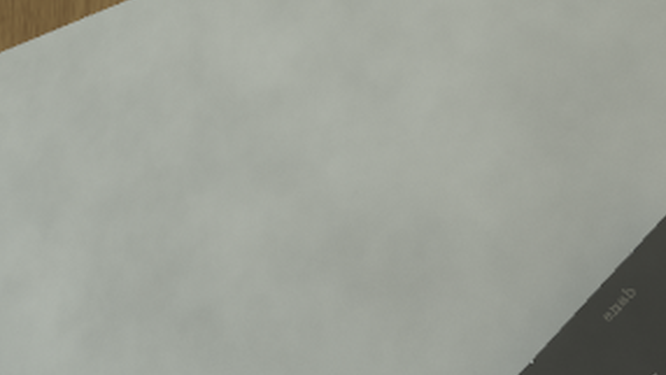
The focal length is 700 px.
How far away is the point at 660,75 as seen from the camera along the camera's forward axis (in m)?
0.265

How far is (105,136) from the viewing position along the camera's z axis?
42.5 cm

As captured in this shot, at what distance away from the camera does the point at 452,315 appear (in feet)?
0.940

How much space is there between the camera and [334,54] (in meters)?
0.355

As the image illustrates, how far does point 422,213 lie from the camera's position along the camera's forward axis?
30.6 cm

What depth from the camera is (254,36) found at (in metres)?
0.385

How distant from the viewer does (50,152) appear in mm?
446
